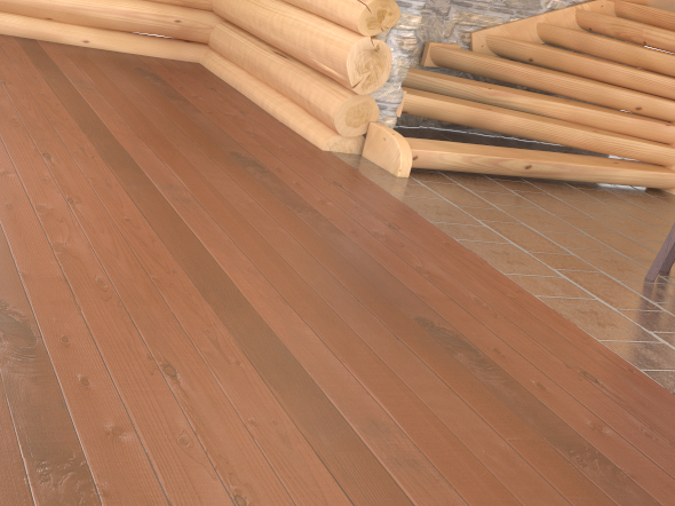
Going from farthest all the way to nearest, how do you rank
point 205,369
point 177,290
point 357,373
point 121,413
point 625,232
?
point 625,232 → point 177,290 → point 357,373 → point 205,369 → point 121,413

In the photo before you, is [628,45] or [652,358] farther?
[628,45]

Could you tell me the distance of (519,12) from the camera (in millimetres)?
9402

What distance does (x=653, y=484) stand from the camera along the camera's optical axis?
3715 mm

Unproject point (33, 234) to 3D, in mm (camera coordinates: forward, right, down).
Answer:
(4605, -1406, -87)

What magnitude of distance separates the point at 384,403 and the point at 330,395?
0.21 metres

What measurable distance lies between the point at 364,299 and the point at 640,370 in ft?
4.23

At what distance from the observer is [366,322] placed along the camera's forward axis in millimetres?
4539

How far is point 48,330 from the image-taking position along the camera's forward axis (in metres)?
3.71

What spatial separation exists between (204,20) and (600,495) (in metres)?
7.49

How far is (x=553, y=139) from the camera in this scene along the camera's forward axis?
851cm

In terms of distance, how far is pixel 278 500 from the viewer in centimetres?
302

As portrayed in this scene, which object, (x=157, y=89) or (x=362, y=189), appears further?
(x=157, y=89)

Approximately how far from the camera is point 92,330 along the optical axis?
150 inches

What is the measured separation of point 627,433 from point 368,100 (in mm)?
4063

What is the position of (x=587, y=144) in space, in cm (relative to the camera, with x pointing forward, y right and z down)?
(862, 207, -90)

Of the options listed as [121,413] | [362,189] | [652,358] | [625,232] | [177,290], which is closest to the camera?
[121,413]

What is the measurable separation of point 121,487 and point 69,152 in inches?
139

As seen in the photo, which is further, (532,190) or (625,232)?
(532,190)

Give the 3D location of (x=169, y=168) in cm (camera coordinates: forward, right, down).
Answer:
(618, -103, -52)

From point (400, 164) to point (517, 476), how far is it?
4.03 m

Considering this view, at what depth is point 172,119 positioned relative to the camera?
294 inches

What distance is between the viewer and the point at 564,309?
17.6ft
